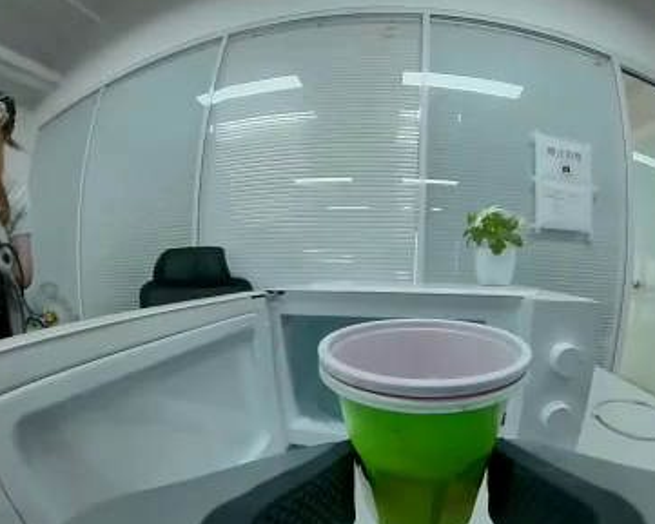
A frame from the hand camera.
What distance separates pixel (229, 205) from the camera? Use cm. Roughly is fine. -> 143 cm
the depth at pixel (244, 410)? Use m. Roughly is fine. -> 0.34 m
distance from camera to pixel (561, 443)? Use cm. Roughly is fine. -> 21 cm
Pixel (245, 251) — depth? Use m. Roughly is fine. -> 1.40 m
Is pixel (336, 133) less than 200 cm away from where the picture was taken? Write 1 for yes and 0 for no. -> 1
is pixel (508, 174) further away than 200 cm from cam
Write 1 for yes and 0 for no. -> 0
